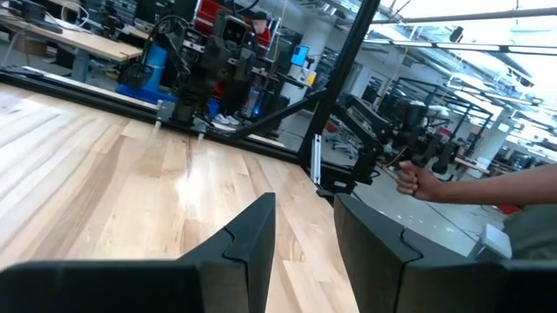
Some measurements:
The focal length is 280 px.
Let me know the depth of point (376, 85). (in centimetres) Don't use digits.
Four hundred forty-four centimetres
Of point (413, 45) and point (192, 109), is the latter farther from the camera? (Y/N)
N
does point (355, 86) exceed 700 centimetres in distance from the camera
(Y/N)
N
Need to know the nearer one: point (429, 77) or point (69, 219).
Point (69, 219)
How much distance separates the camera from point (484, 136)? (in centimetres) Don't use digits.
Four hundred seventeen centimetres
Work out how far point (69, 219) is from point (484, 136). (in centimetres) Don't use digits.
Five hundred eight centimetres
